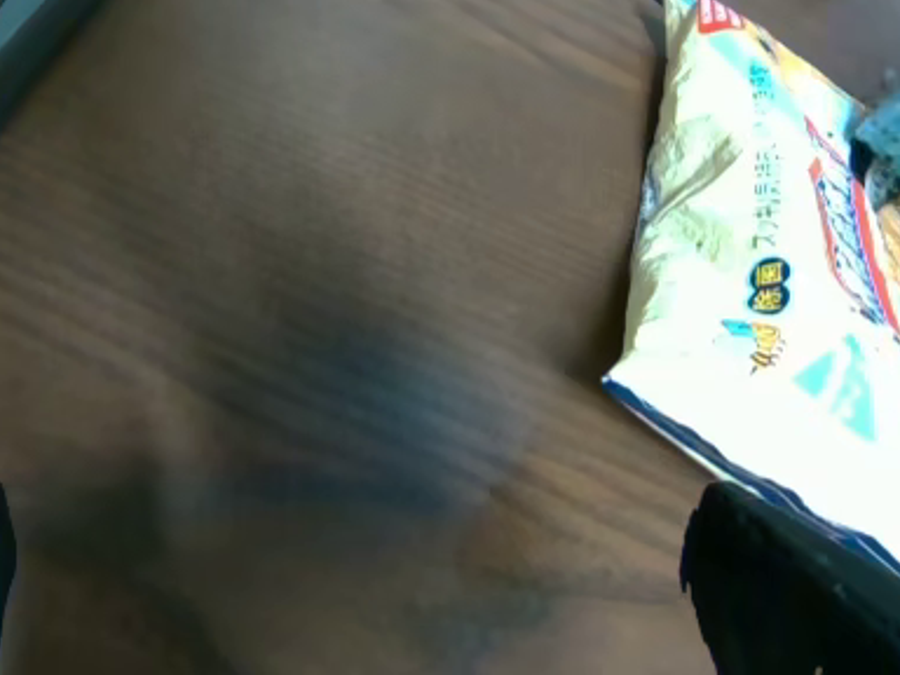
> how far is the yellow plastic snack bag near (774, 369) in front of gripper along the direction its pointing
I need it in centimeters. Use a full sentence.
Along where the gripper points, the separation between its tips and the yellow plastic snack bag near (774, 369) is 10 centimeters.
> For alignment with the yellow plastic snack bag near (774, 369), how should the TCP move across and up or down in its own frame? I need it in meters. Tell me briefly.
Go 0.12 meters to the right and 0.04 meters down.
